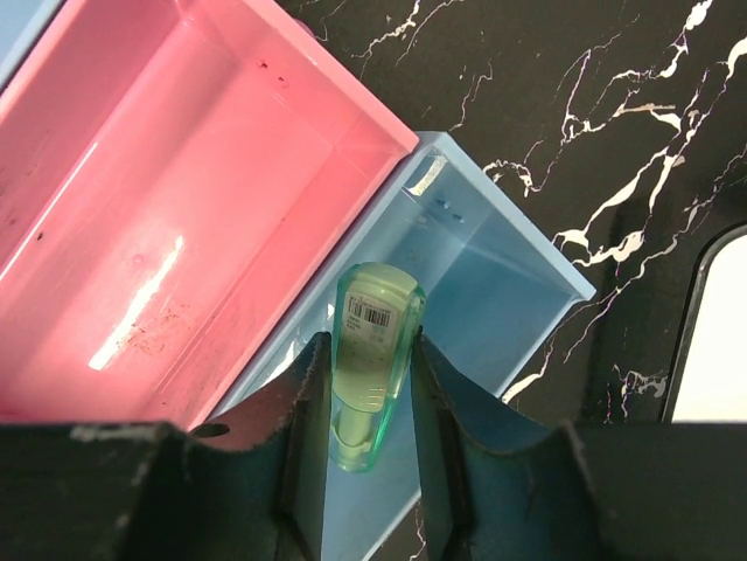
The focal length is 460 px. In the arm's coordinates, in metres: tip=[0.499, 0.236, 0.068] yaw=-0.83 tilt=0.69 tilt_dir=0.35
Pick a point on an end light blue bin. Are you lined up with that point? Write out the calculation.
End light blue bin: at (498, 286)
Where the gripper would land if it went straight down: (372, 345)
Offset right in the image: about 0.055 m
Offset up in the image: about 0.012 m
Image right, in the arm's axes = (cos(yaw), sin(yaw)) = (cos(-0.83), sin(-0.83)) = (0.675, -0.738)
Image up, in the arm's axes = (-sin(yaw), cos(yaw)) = (0.738, 0.675)
Move = offset right * image right + offset up * image up = 0.055 * (0.675, -0.738) + 0.012 * (0.738, 0.675) = (0.046, -0.032) m
Goal = tip + move = (0.499, 0.236) + (0.046, -0.032) = (0.545, 0.204) m
Length of the move = sqrt(0.046^2 + (-0.032)^2) = 0.056 m
Lined up (within 0.02 m)? 0.056 >= 0.02, so no
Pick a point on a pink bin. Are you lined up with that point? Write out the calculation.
Pink bin: at (193, 152)
Where the gripper would land if it went straight down: (372, 345)
Offset right in the image: about -0.052 m
Offset up in the image: about 0.063 m
Image right, in the arm's axes = (cos(yaw), sin(yaw)) = (cos(-0.83), sin(-0.83)) = (0.675, -0.738)
Image up, in the arm's axes = (-sin(yaw), cos(yaw)) = (0.738, 0.675)
Move = offset right * image right + offset up * image up = -0.052 * (0.675, -0.738) + 0.063 * (0.738, 0.675) = (0.011, 0.081) m
Goal = tip + move = (0.499, 0.236) + (0.011, 0.081) = (0.510, 0.317) m
Length of the move = sqrt(0.011^2 + 0.081^2) = 0.082 m
Lined up (within 0.02 m)? 0.082 >= 0.02, so no
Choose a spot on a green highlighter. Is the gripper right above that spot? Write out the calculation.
Green highlighter: at (379, 306)
Where the gripper would land if it went straight down: (372, 345)
Offset right in the image: about -0.002 m
Offset up in the image: about 0.018 m
Image right, in the arm's axes = (cos(yaw), sin(yaw)) = (cos(-0.83), sin(-0.83)) = (0.675, -0.738)
Image up, in the arm's axes = (-sin(yaw), cos(yaw)) = (0.738, 0.675)
Move = offset right * image right + offset up * image up = -0.002 * (0.675, -0.738) + 0.018 * (0.738, 0.675) = (0.012, 0.014) m
Goal = tip + move = (0.499, 0.236) + (0.012, 0.014) = (0.511, 0.250) m
Length of the move = sqrt(0.012^2 + 0.014^2) = 0.018 m
Lined up (within 0.02 m)? 0.018 < 0.02, so yes
